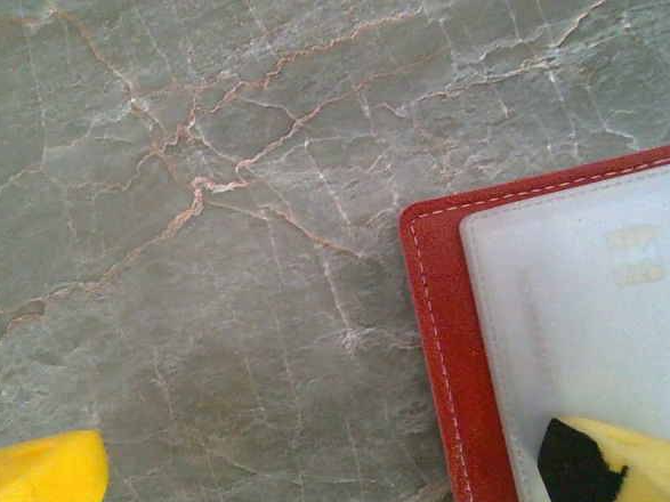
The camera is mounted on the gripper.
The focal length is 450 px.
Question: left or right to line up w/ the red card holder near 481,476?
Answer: Right for the red card holder near 481,476.

